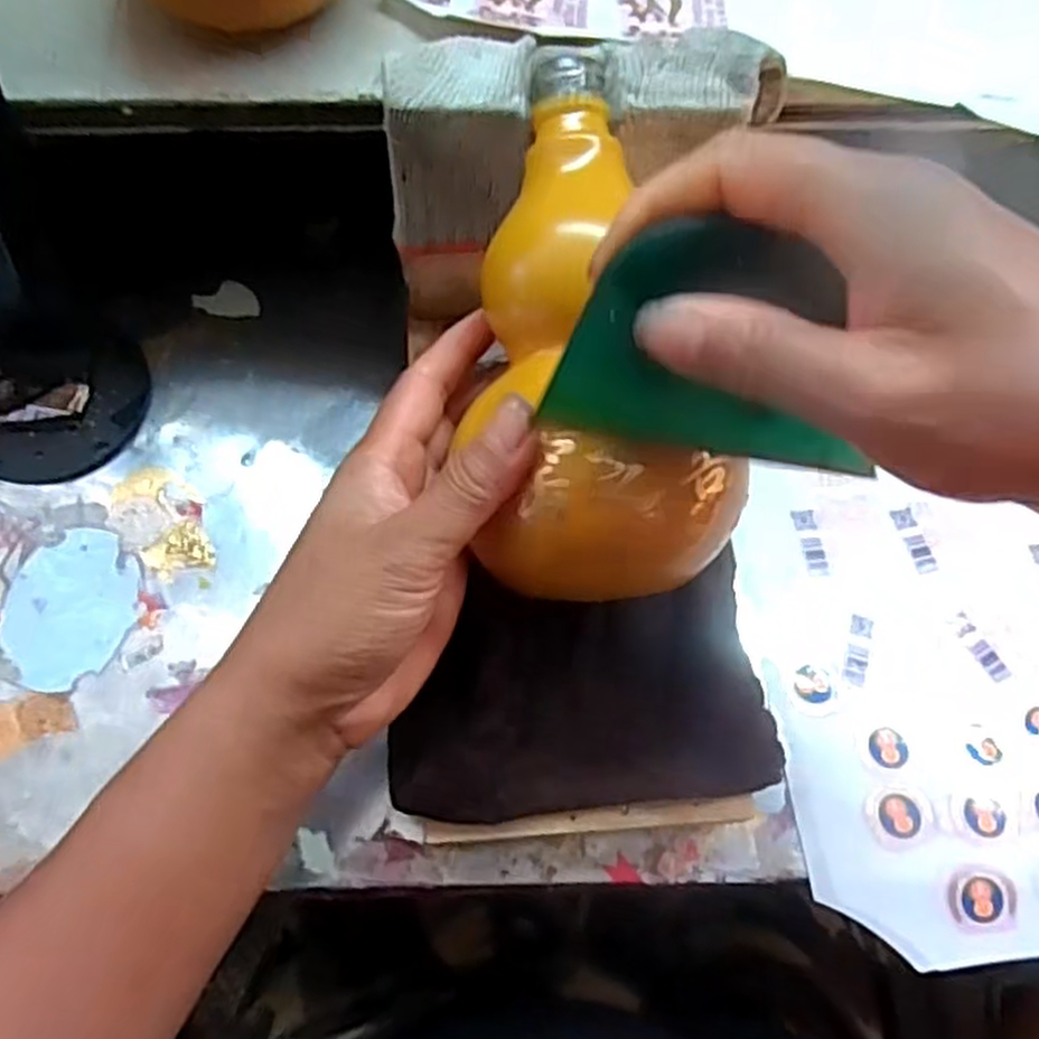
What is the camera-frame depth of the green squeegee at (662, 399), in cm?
21.2
